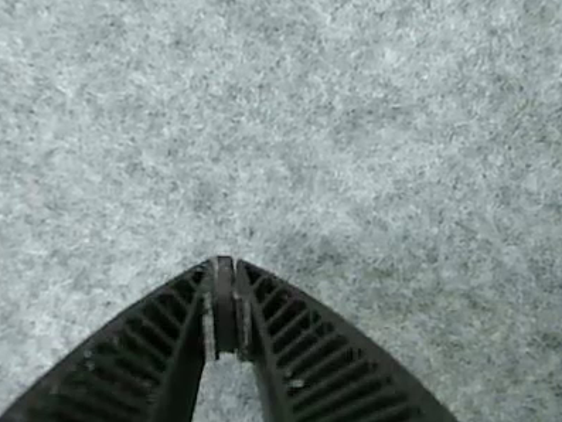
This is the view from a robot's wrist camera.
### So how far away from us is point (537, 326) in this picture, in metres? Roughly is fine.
Somewhere near 0.15 metres.

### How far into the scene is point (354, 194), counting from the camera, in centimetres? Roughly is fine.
15 centimetres, roughly.

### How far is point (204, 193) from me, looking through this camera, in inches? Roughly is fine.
Its depth is about 6 inches.

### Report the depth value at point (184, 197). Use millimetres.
I'd say 144 millimetres.

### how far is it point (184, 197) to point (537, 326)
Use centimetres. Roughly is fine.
I get 9 centimetres.

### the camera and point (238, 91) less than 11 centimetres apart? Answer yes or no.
no

